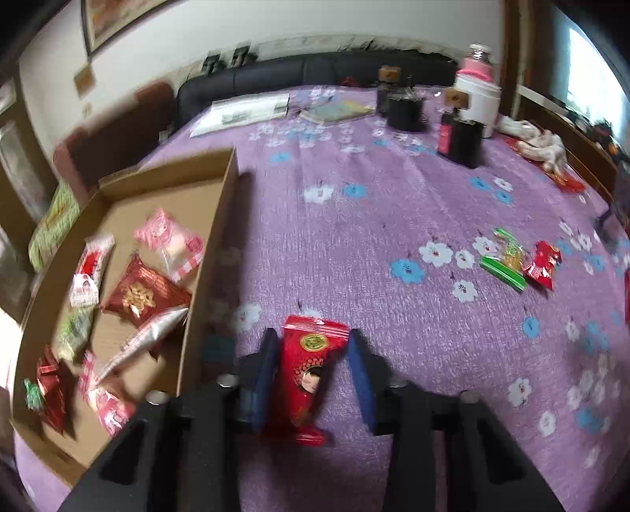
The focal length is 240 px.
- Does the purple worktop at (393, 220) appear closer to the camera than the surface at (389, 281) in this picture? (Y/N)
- N
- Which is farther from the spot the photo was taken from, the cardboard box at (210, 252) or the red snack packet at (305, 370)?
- the cardboard box
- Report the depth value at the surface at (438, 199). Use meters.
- 0.193 m
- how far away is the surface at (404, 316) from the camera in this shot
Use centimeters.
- 13.3 cm
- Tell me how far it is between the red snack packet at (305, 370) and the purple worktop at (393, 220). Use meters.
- 0.134 m
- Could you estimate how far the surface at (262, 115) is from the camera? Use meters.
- 0.378 m
